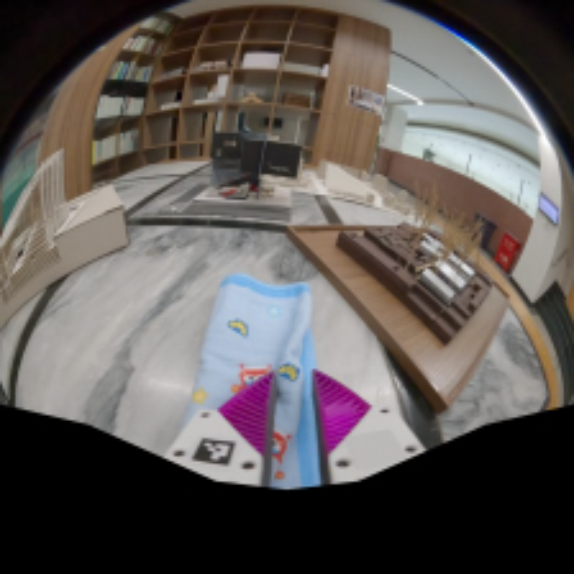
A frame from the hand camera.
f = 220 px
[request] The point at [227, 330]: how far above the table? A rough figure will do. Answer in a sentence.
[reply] Its height is 18 mm.
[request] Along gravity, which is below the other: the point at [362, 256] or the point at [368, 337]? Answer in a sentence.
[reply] It's the point at [368, 337].
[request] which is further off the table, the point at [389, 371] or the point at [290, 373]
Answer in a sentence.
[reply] It's the point at [290, 373].
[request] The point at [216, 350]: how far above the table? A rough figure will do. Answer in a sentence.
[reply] Its height is 17 mm.
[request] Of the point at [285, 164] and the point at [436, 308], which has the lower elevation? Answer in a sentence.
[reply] The point at [436, 308] is lower.
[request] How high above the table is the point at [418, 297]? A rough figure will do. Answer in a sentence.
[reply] It's 24 mm up.
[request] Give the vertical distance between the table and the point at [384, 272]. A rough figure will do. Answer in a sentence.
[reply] Its height is 27 mm.
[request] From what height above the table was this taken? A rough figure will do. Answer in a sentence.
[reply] It's 203 mm up.
